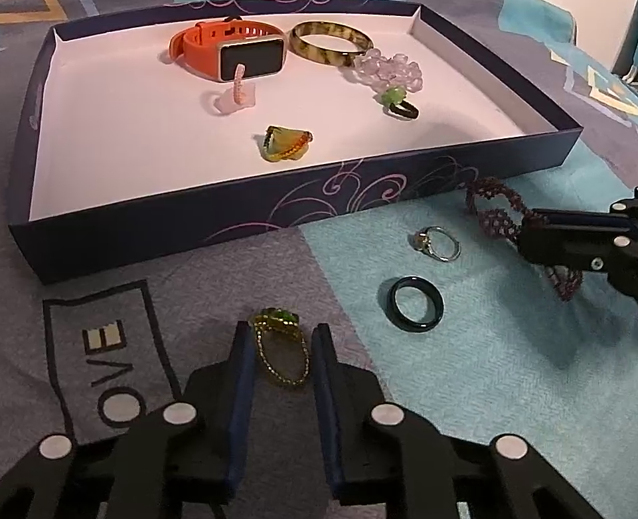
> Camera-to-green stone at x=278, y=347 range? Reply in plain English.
From where the picture was taken, the green stone at x=278, y=347 is about 13.1 centimeters away.
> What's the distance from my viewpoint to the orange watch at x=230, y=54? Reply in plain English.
The orange watch at x=230, y=54 appears at a camera distance of 20.4 centimeters.
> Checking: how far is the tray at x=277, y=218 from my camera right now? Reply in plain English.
Measured from the camera, the tray at x=277, y=218 is 15.2 centimeters away.
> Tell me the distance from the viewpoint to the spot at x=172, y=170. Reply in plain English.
The depth of the spot at x=172, y=170 is 16.7 centimeters.
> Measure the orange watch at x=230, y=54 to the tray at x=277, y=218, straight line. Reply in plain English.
The distance of the orange watch at x=230, y=54 from the tray at x=277, y=218 is about 11.7 centimeters.
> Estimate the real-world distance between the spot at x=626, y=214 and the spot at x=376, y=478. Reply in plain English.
The distance separating the spot at x=626, y=214 and the spot at x=376, y=478 is roughly 15.9 centimeters.
